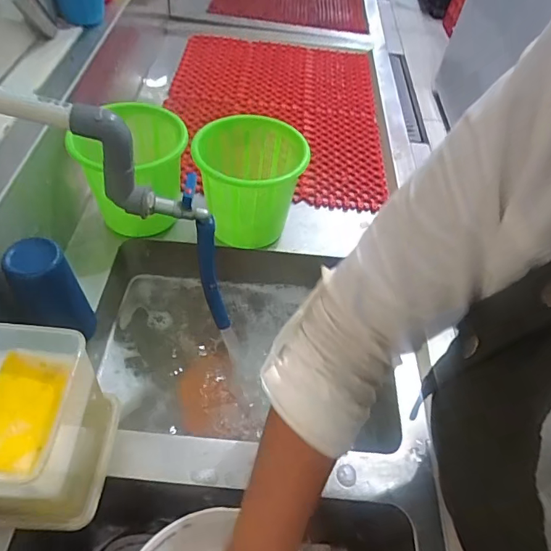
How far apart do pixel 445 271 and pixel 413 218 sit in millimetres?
38

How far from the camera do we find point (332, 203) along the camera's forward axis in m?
0.800

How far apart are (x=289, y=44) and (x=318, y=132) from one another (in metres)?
0.378

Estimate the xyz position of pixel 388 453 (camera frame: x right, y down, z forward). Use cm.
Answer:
(13.0, 20.5, 50.8)

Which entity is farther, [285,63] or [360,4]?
[360,4]

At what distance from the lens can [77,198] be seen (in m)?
0.684

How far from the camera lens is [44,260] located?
478 mm

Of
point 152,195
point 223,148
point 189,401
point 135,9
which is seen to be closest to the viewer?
point 152,195

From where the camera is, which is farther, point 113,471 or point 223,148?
point 223,148

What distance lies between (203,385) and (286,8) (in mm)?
1176

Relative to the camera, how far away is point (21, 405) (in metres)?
0.397

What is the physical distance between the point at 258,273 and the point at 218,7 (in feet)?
3.135

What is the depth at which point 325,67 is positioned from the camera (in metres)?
1.145

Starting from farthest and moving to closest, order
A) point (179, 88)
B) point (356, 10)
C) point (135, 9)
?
point (356, 10), point (135, 9), point (179, 88)

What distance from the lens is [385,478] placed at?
0.492 meters

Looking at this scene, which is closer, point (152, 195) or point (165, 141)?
point (152, 195)

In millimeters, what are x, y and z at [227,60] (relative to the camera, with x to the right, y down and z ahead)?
(-121, -539, 1139)

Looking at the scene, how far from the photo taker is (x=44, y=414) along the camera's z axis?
39.6 cm

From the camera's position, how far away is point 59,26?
2.649 feet

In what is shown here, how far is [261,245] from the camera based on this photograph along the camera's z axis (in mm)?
703

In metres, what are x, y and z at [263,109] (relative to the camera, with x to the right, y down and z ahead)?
(-0.027, -0.365, 1.000)

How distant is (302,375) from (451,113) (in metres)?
2.595
